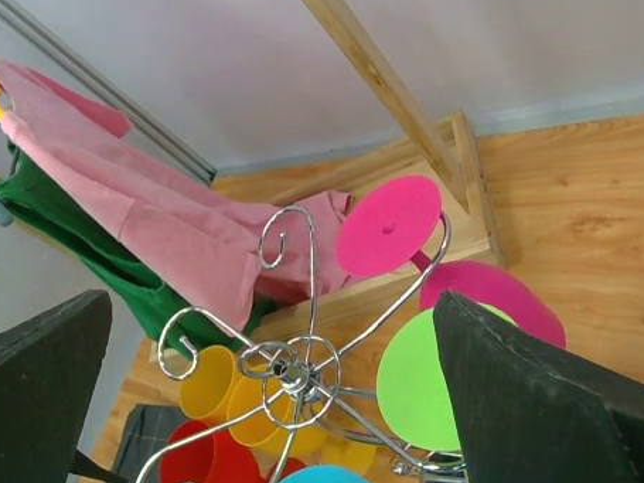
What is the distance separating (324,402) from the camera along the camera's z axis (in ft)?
1.114

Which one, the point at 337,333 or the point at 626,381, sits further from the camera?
the point at 337,333

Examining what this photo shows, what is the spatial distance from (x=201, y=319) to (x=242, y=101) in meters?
0.434

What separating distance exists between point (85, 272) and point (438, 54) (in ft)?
2.356

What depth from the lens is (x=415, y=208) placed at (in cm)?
32.9

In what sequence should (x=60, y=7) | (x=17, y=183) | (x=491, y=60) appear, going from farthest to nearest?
(x=60, y=7)
(x=491, y=60)
(x=17, y=183)

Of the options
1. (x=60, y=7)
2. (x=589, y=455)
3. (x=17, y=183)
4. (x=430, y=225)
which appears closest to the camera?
(x=589, y=455)

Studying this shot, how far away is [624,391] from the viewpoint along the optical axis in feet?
0.275

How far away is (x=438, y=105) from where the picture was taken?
0.808 meters

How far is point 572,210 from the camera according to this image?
648 millimetres

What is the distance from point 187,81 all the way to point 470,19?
502mm

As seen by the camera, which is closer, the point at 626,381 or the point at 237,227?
the point at 626,381

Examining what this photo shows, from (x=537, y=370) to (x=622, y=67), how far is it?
0.684 m

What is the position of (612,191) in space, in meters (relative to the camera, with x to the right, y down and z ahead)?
(0.326, -0.056, 0.631)

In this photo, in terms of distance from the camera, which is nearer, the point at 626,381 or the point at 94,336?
the point at 626,381

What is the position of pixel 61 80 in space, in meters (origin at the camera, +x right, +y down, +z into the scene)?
(-0.473, -0.293, 0.968)

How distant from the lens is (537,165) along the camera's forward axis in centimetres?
70.9

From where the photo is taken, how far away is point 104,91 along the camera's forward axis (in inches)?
40.11

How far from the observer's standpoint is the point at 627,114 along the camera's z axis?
2.204 feet

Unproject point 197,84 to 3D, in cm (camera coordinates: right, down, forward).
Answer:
(-21.7, -27.3, 94.1)

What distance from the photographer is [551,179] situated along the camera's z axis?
0.686 meters

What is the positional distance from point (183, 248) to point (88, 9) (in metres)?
0.521

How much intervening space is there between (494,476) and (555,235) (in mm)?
585
